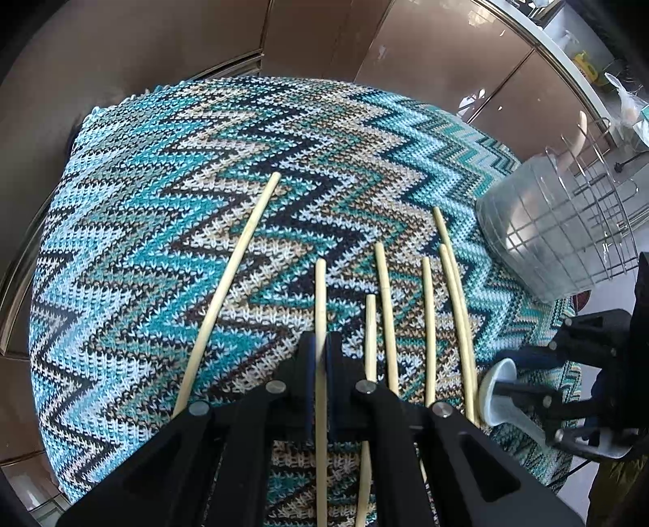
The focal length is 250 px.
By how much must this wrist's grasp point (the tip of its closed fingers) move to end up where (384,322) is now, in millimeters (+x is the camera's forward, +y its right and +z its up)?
(0, 35, 8)

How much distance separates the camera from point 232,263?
11.8 centimetres

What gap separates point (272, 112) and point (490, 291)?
0.729 ft

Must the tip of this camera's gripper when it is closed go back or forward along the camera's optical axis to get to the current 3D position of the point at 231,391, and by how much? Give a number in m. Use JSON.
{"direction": "back", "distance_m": 0.027}

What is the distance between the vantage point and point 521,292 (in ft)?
0.589

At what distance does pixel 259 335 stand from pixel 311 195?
0.284 ft

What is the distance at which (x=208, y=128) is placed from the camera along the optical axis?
0.470 ft

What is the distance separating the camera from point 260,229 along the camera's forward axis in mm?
132

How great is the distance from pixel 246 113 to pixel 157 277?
0.441 feet

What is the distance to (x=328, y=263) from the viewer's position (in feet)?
0.444

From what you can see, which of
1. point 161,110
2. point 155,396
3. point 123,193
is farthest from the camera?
point 161,110

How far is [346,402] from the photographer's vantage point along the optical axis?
0.243 ft

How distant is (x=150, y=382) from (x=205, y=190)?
11.0 cm

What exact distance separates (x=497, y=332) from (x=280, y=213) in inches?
7.15

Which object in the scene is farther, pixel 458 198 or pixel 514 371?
pixel 458 198

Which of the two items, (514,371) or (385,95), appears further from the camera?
(385,95)

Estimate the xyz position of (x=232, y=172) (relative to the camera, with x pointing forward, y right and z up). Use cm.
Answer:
(13.7, -5.4, 6.1)

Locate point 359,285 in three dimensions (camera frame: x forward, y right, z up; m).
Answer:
(0.136, 0.021, -0.007)

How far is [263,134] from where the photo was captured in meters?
0.152

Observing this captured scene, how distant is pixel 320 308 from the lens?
0.124 metres

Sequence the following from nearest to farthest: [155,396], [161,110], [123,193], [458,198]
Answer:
[155,396], [123,193], [161,110], [458,198]

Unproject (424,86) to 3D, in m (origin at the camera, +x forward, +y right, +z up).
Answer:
(0.629, 0.361, 0.651)

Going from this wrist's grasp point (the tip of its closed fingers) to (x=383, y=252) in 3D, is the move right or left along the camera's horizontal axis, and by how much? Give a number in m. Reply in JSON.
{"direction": "right", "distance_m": 0.037}

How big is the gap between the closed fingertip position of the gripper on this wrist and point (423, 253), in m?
0.087

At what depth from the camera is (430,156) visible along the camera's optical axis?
0.193m

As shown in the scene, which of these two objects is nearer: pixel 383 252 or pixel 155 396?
pixel 155 396

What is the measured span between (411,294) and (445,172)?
131 mm
